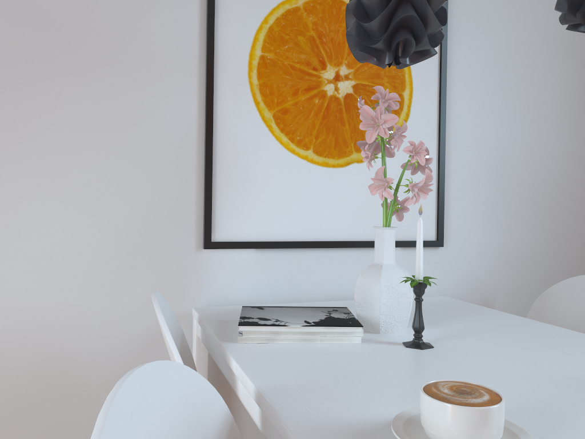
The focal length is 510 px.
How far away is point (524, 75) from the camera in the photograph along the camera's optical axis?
1.80m

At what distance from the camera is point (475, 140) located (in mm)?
1738

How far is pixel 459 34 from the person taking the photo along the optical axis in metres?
1.71

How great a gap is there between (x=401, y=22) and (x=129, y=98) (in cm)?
83

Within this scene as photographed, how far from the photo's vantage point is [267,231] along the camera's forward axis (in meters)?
1.50

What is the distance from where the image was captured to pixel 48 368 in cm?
133

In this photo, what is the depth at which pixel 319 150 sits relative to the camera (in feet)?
5.08

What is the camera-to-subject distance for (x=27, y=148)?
4.29 ft

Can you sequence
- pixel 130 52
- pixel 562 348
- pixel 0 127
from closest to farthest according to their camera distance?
pixel 562 348
pixel 0 127
pixel 130 52

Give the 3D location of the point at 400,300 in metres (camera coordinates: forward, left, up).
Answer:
(1.14, -0.28, -0.19)

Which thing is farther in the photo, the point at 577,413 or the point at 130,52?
the point at 130,52

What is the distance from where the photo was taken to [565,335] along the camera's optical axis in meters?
1.16

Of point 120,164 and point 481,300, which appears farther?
point 481,300

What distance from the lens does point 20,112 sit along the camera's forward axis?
130cm

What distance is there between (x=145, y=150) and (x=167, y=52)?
11.0 inches

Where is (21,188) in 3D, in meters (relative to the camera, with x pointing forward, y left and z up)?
(1.31, 0.66, 0.07)

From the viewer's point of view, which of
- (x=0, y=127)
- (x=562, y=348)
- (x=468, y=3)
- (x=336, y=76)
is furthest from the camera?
(x=468, y=3)

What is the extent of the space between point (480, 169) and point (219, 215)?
93cm

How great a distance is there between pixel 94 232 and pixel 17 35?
0.54m

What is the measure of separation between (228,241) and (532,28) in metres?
1.33

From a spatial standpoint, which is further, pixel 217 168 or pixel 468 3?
pixel 468 3

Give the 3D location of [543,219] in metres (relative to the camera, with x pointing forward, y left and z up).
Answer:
(1.83, -0.96, -0.02)

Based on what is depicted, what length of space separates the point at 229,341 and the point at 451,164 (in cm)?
104
